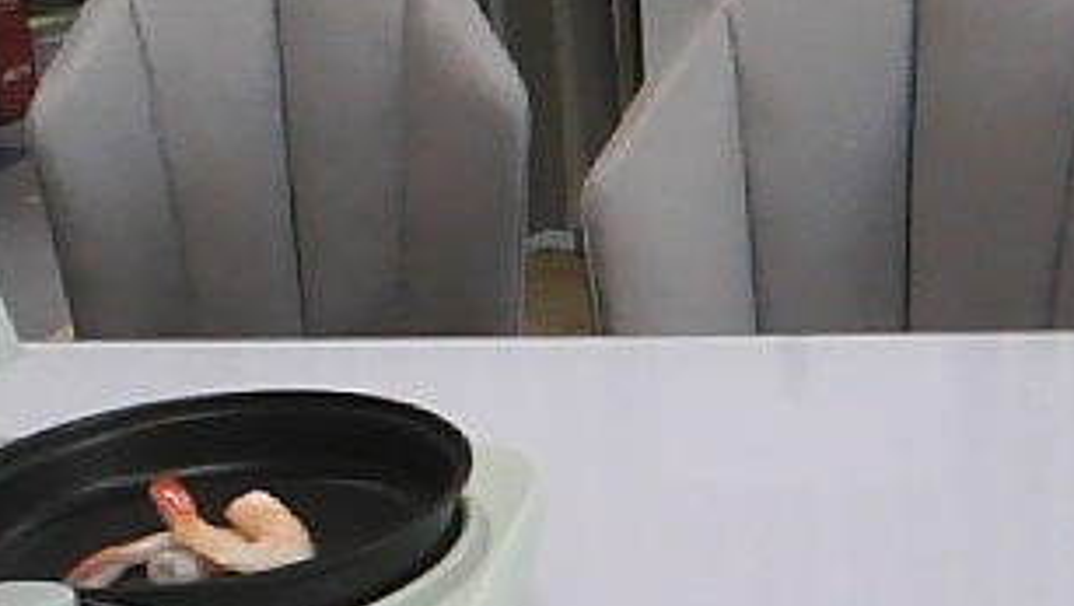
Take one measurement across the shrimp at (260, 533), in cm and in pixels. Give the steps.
Real size ~ 4.2 cm
Endpoints: (167, 519), (312, 542)
Apparent size = sqrt((312 - 167)**2 + (542 - 519)**2) = 147 px
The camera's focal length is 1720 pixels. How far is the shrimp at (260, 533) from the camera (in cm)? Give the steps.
Depth = focal length * real size / apparent size = 1720 * 4.2 / 147 = 49.1 cm
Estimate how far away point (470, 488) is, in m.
0.57
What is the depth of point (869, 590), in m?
0.62
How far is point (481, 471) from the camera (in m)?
0.58
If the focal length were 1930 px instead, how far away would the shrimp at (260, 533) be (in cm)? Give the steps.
Depth = focal length * real size / apparent size = 1930 * 4.2 / 147 = 55.1 cm
